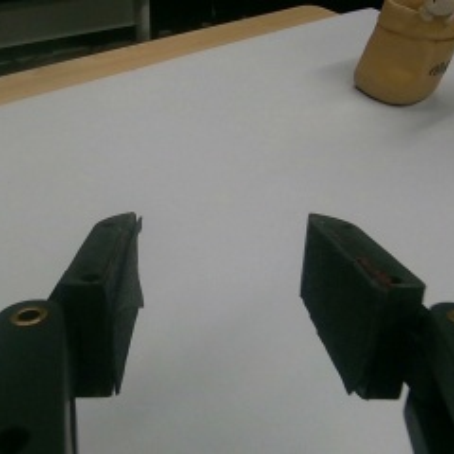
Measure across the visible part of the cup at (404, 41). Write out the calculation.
Real span ≈ 7.0 cm
Opposite edges: (376, 29), (449, 61)
Span in pixels = √((449 - 376)² + (61 - 29)²) = 80 px
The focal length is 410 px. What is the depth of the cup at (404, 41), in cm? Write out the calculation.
Distance = focal length × real span / span in pixels = 410 × 7.0 / 80 = 35.9 cm
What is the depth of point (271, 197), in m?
0.284
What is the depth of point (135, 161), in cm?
30.7
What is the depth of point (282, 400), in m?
0.185
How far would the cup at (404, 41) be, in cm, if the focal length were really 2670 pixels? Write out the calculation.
Distance = focal length × real span / span in pixels = 2670 × 7.0 / 80 = 233.6 cm
